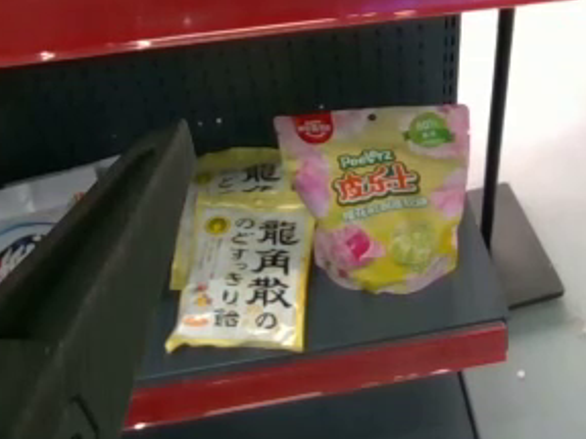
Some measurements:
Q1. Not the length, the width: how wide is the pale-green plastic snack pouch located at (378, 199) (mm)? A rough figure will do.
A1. 154

